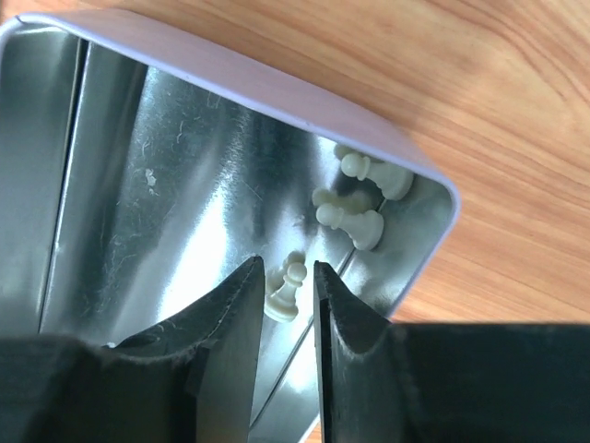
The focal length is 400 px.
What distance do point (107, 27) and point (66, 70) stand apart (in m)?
0.033

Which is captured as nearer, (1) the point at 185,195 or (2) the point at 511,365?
(2) the point at 511,365

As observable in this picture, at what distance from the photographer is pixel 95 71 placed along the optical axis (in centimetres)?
12.4

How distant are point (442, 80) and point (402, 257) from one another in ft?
0.208

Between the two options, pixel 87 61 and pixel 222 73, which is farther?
pixel 87 61

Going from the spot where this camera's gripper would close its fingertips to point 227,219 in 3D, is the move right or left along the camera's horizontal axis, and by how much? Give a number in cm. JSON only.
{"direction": "left", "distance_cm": 2.3}

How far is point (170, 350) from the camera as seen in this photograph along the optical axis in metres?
0.068

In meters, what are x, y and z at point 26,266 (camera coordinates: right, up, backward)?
(-0.109, -0.018, -0.162)

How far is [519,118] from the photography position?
0.145 m

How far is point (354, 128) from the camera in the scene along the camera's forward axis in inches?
4.29

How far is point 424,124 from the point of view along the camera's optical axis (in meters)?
0.144

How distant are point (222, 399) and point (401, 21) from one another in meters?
0.121

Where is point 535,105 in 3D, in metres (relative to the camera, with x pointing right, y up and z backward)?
(0.089, 0.043, -0.143)

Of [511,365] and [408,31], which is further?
[408,31]

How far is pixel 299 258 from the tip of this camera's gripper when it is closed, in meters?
0.015

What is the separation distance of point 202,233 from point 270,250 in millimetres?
28

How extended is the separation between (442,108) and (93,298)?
0.161 m

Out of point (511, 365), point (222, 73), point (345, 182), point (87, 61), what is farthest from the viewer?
point (345, 182)

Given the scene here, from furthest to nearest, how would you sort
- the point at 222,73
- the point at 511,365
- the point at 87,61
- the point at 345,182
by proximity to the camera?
the point at 345,182 > the point at 87,61 > the point at 222,73 > the point at 511,365

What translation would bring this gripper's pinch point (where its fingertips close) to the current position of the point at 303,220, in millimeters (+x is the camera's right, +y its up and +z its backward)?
(6, 18, -5)

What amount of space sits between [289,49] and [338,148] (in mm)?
36

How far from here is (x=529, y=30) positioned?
13.0 centimetres

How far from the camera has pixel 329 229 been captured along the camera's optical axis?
0.157 m

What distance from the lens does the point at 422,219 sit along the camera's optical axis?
0.440 feet

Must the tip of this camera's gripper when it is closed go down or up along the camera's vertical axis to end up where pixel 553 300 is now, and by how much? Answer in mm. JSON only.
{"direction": "down", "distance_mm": 22}

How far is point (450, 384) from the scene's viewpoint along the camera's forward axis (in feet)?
0.100

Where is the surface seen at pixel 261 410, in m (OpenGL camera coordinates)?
(-0.018, -0.100, -0.210)
